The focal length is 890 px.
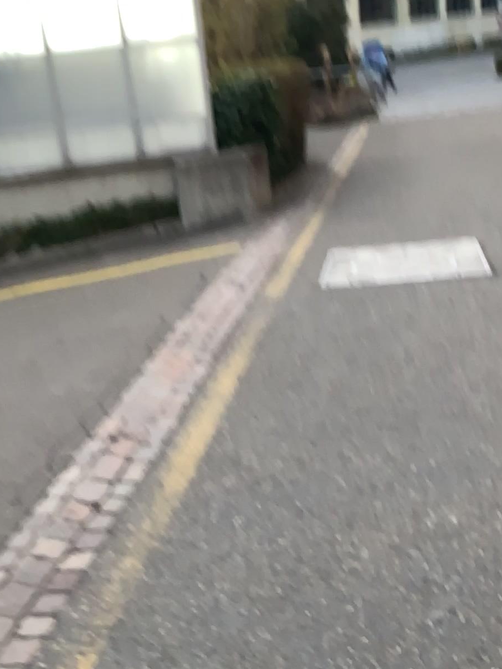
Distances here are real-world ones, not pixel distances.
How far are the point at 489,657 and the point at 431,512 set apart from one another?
720 millimetres

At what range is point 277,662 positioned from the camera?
2.20 meters

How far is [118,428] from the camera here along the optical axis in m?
3.81

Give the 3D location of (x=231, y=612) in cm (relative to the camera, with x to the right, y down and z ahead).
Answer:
(-5, 75, 243)

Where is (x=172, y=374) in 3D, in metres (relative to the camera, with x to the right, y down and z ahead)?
(-0.39, 0.20, 4.41)

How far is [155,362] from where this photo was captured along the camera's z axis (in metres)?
4.62

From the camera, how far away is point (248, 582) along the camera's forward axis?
2.56 metres

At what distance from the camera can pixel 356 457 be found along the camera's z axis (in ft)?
10.7

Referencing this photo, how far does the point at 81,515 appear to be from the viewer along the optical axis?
3.08 m

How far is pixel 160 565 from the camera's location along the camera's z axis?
2706 millimetres

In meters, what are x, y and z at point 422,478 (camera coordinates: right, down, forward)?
(0.58, 0.49, 3.04)

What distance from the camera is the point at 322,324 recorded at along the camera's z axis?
487cm

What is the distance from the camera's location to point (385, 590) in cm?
244
